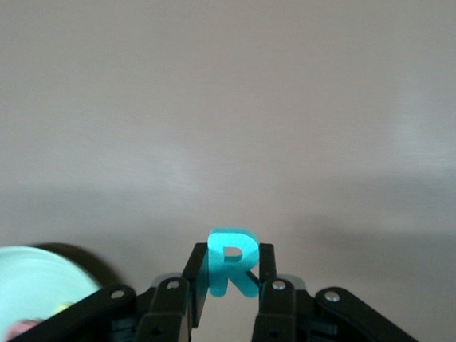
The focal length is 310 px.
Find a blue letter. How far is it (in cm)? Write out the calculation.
Pixel: (233, 268)
Edge pixels: (233, 228), (233, 282)
Size in pixels = 282 − 228 = 54 px
True size ≈ 2.5 cm
Distance = focal length × true size / size in pixels = 310 × 2.5 / 54 = 14.4 cm
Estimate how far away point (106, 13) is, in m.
0.321
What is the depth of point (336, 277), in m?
0.273
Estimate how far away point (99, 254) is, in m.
0.297
